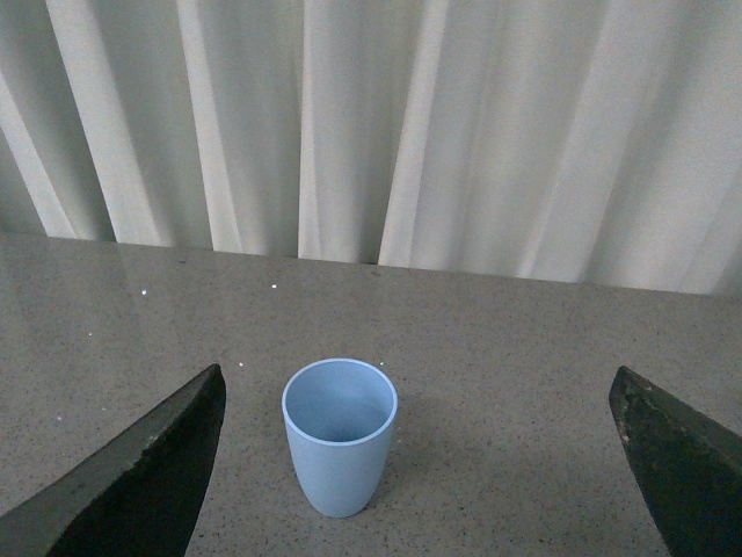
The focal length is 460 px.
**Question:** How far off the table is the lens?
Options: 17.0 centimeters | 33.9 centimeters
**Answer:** 33.9 centimeters

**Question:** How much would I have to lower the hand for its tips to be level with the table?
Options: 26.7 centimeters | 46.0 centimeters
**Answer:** 26.7 centimeters

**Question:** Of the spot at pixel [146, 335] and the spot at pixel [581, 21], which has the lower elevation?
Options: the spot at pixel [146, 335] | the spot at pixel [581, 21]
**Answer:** the spot at pixel [146, 335]

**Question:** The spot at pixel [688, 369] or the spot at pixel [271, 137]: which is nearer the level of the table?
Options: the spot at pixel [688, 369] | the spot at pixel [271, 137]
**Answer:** the spot at pixel [688, 369]

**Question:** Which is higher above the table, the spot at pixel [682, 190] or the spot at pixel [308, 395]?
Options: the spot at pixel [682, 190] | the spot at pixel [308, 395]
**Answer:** the spot at pixel [682, 190]

